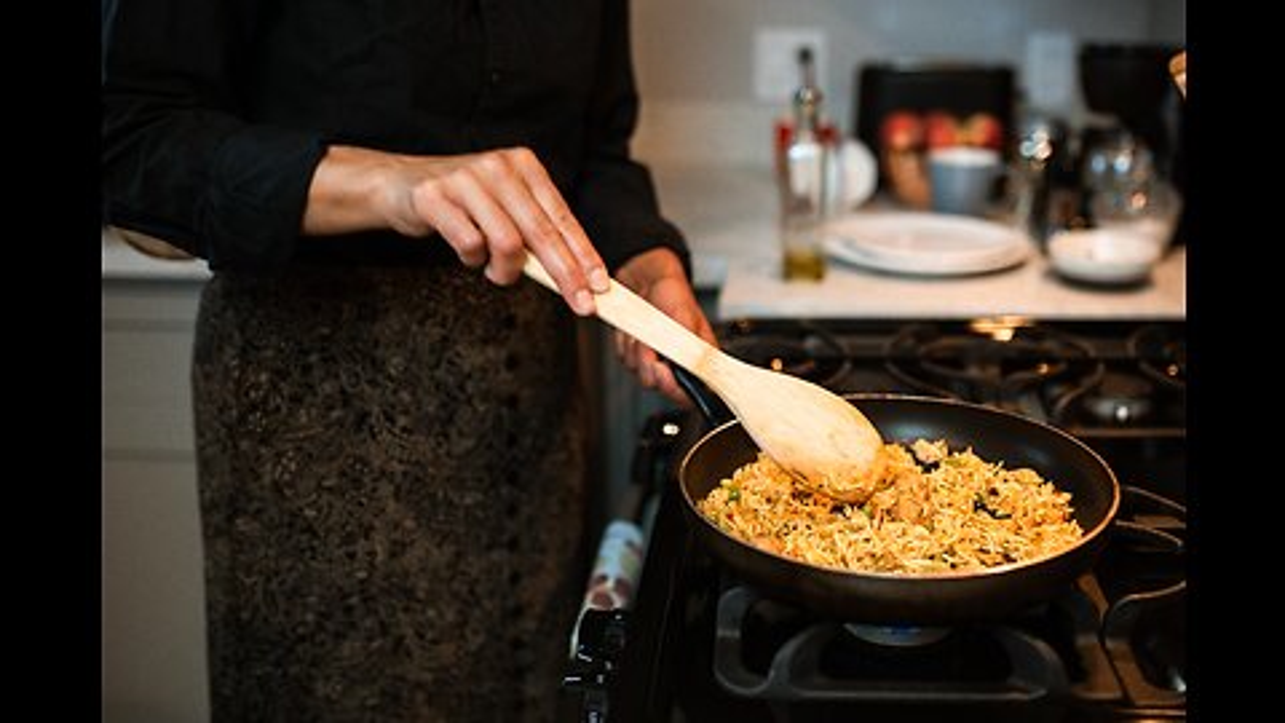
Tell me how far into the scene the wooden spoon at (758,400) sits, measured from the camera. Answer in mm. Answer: The depth is 1608 millimetres.
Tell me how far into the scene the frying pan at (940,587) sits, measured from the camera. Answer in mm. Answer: The depth is 1433 millimetres.
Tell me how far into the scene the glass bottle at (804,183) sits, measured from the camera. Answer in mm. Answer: The depth is 2272 millimetres.
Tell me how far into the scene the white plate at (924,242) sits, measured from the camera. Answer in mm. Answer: The depth is 2398 millimetres.
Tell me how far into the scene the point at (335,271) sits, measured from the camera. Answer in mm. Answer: The depth is 1845 millimetres.
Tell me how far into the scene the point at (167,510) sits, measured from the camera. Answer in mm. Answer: The depth is 2393 millimetres.
